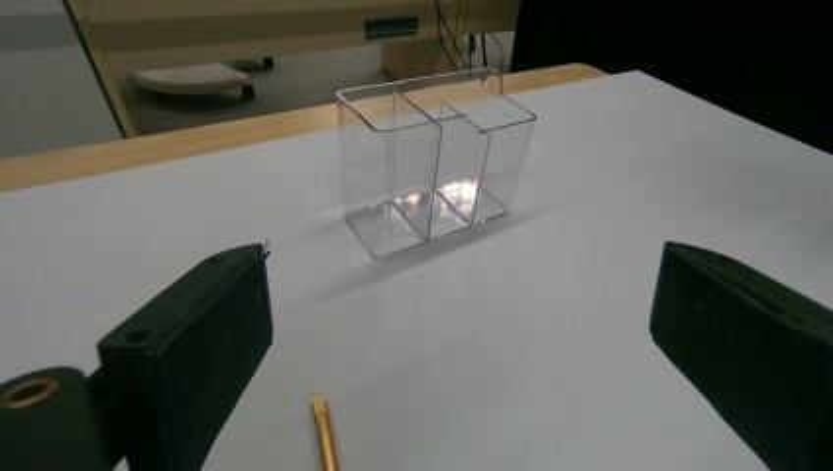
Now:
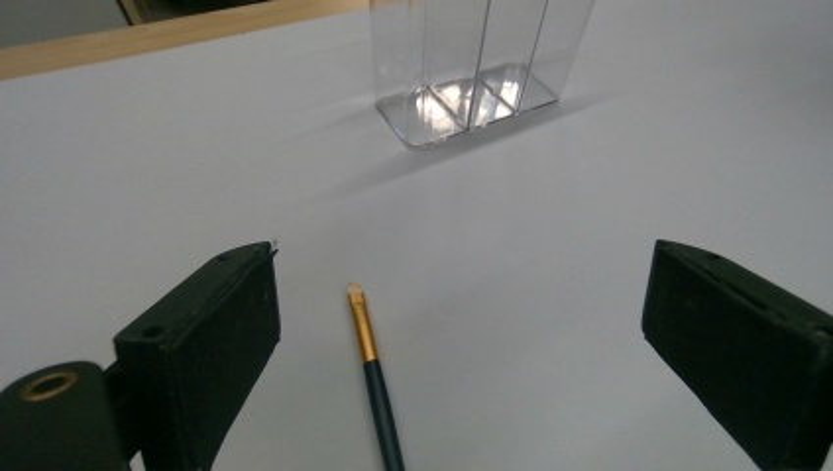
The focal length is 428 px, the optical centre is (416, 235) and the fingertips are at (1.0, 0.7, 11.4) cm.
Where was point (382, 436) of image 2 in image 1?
out of view
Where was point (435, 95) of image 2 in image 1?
[397, 207]
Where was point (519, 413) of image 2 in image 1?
out of view
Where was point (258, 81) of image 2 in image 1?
[237, 194]
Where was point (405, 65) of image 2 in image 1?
[371, 180]
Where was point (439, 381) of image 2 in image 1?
out of view
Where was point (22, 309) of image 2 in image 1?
out of view
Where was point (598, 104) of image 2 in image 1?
[544, 214]
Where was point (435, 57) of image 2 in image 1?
[396, 173]
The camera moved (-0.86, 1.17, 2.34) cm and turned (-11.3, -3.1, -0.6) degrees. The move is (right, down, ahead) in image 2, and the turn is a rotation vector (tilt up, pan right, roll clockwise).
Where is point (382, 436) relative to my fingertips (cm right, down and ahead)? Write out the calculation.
Match in image 1: out of view, so can't triangulate
Depth by eye ≈ 16.7 cm
Right of the camera = (x − centre x) × depth / focal length = (382 − 416) × 16.7 / 428 = -1.3 cm
Down from the camera = (y − centre y) × depth / focal length = (436 − 235) × 16.7 / 428 = 7.8 cm
From the fingertips = (right, down, depth) − fingertips = (-1.3, 7.8, 16.7) − (1.0, 0.7, 11.4) = (-2.3, 7.1, 5.3) cm
Between the fingers? no
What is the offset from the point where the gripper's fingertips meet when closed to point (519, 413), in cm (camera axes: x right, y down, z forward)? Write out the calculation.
Match in image 1: out of view, so can't triangulate
Depth by eye ≈ 17.7 cm
Right of the camera = (x − centre x) × depth / focal length = (519 − 416) × 17.7 / 428 = 4.3 cm
Down from the camera = (y − centre y) × depth / focal length = (413 − 235) × 17.7 / 428 = 7.4 cm
From the fingertips = (right, down, depth) − fingertips = (4.3, 7.4, 17.7) − (1.0, 0.7, 11.4) = (3.3, 6.7, 6.3) cm
Between the fingers? no
